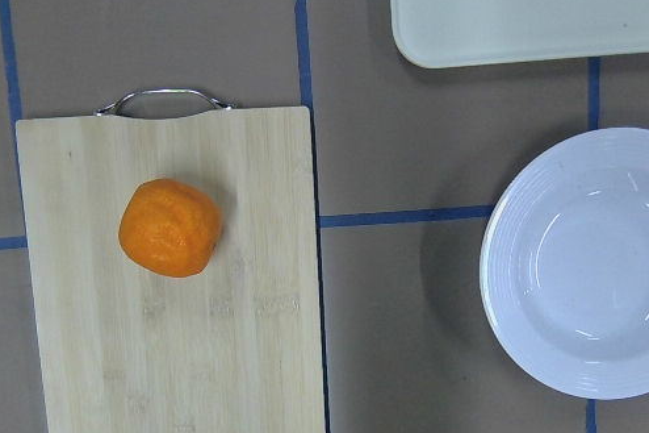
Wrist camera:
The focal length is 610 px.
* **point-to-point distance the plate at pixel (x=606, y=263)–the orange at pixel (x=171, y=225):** 365 mm
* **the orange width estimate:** 69 mm
